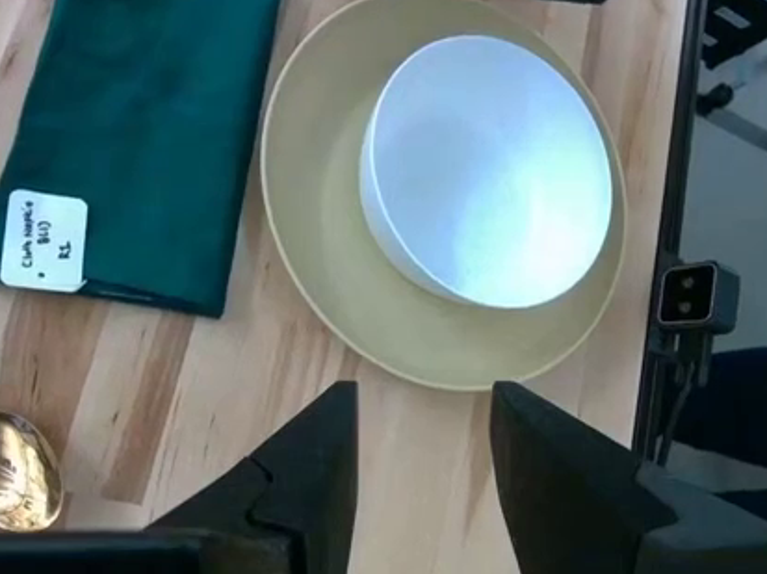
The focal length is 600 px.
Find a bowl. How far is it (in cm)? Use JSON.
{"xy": [489, 175], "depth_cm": 40.4}
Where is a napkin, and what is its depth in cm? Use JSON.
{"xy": [145, 125], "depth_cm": 32.9}
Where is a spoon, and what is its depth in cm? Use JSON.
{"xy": [2, 469], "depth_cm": 27.7}
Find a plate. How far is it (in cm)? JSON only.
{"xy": [342, 285], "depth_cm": 35.6}
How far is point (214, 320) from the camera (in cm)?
33.7
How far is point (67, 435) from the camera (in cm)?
30.4
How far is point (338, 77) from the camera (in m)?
0.36
